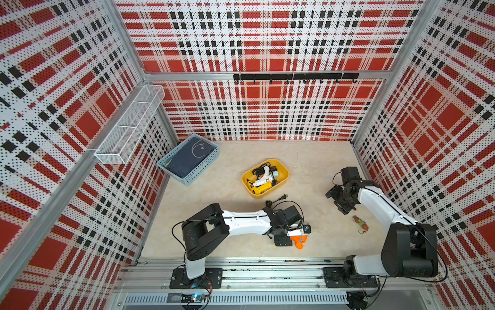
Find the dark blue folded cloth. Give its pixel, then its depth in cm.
(196, 149), 109.3 cm
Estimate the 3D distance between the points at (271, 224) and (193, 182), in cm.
60.7
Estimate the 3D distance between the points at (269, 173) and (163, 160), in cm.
59.4
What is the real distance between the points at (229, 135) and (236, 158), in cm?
20.3
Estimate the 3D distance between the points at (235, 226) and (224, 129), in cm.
84.0
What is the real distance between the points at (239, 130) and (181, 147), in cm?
37.4
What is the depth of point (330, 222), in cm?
89.0
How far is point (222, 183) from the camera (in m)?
1.03
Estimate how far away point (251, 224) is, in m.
0.54
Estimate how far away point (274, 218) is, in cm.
62.6
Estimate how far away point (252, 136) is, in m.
1.28
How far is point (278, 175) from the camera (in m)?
1.03
